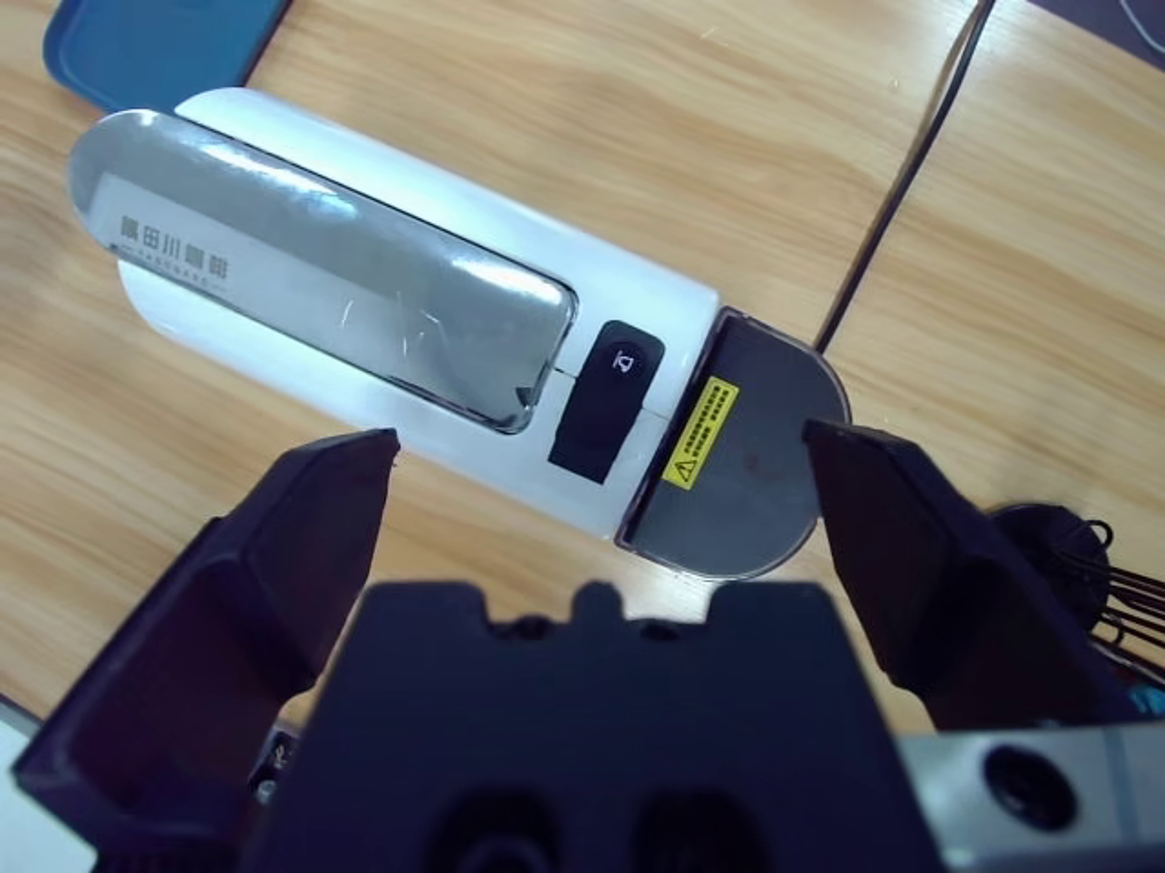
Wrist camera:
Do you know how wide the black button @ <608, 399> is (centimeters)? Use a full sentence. To grasp the black button @ <608, 399>, the gripper must open about 2.1 cm.
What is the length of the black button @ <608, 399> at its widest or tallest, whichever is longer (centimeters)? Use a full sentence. Measured end to end, the black button @ <608, 399> is approximately 4.8 cm.
